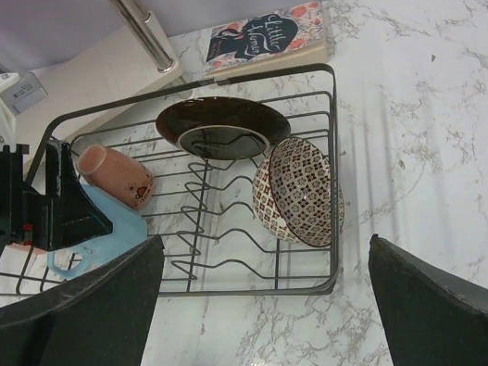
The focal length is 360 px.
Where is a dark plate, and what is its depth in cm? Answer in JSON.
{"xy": [218, 128], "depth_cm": 39.3}
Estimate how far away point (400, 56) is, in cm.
51.3
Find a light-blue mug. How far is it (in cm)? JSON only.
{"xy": [130, 228], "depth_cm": 44.9}
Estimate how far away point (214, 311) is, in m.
0.42
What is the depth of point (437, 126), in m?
0.45
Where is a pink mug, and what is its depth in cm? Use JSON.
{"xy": [111, 171], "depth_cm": 44.7}
